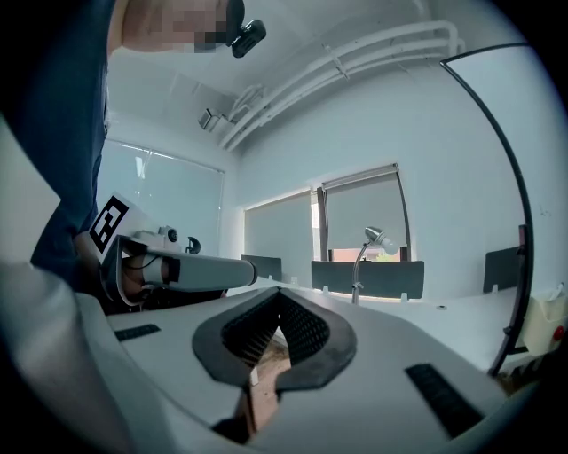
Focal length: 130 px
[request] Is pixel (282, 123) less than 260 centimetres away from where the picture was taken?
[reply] Yes
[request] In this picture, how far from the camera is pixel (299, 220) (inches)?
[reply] 57.8
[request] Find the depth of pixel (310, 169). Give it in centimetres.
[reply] 127.8
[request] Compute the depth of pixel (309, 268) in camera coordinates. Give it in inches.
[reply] 52.6
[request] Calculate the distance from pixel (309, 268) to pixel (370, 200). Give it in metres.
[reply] 0.874
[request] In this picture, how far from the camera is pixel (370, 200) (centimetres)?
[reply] 104.3
